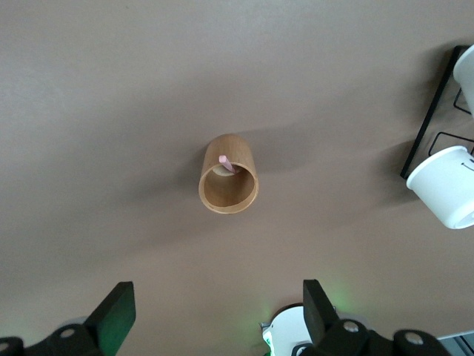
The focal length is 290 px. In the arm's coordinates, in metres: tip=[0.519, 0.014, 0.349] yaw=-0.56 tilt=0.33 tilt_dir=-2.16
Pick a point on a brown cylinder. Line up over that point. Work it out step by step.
Brown cylinder: at (226, 192)
Spot straight below the gripper: (231, 125)
Error right in the picture ≈ -0.008 m
Error up in the picture ≈ -0.090 m
Picture right, in the arm's axes = (cos(yaw), sin(yaw)) = (cos(-0.56), sin(-0.56)) = (0.847, -0.531)
Picture up, in the arm's axes = (-sin(yaw), cos(yaw)) = (0.531, 0.847)
Move = error right · picture right + error up · picture up = -0.008 · (0.847, -0.531) + (-0.090) · (0.531, 0.847) = (-0.055, -0.072) m
Goal = tip + move = (0.519, 0.014) + (-0.055, -0.072) = (0.464, -0.058) m
Distance to move = √((-0.055)² + (-0.072)²) = 0.091 m
Lined up before moving (within 0.02 m)? 0.091 ≥ 0.02, so no
